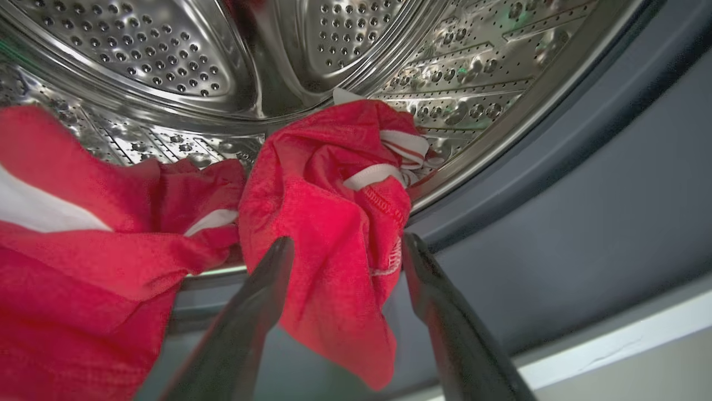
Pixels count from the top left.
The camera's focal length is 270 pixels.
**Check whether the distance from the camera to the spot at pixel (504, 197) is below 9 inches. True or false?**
True

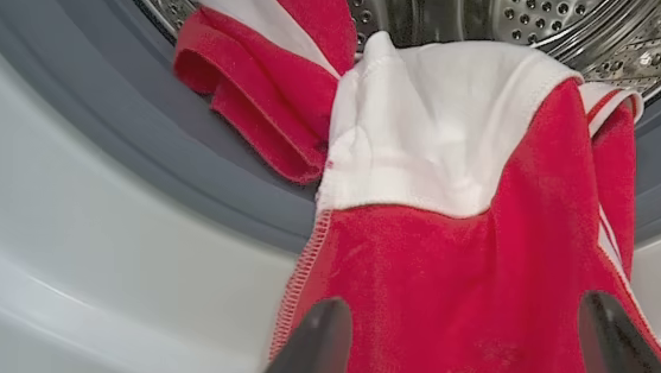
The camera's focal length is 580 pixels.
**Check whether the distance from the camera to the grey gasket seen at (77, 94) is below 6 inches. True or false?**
False

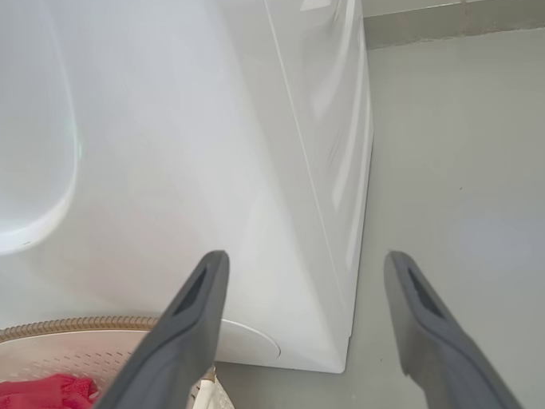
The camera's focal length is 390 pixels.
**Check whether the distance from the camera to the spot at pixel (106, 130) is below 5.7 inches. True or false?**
False

